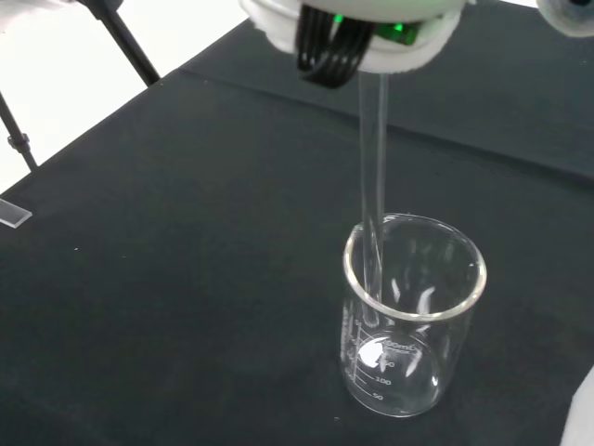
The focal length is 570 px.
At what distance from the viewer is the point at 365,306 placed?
261 mm

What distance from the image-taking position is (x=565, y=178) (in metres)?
0.468

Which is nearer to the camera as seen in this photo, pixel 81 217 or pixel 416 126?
pixel 81 217

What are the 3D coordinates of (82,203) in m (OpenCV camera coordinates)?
(-0.171, -0.016, 0.449)

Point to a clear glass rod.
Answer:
(373, 195)

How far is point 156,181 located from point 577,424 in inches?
13.53

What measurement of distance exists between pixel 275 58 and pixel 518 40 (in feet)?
0.902

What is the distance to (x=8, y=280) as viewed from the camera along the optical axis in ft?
1.291

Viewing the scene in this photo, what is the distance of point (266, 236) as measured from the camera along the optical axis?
42.1 cm

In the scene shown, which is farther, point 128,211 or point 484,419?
point 128,211

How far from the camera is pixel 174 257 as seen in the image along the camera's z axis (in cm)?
40.7

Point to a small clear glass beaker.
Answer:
(410, 311)

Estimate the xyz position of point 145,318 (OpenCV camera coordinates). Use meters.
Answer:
(-0.100, 0.061, 0.369)

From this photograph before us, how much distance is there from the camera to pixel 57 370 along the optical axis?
1.122ft

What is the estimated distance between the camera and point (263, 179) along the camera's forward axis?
46.9 cm

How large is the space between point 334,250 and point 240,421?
14.3cm

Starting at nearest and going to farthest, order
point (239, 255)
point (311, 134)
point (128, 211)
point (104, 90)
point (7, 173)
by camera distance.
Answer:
point (239, 255), point (128, 211), point (311, 134), point (7, 173), point (104, 90)

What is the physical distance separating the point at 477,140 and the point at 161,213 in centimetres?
28.1

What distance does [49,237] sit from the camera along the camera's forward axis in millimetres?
423
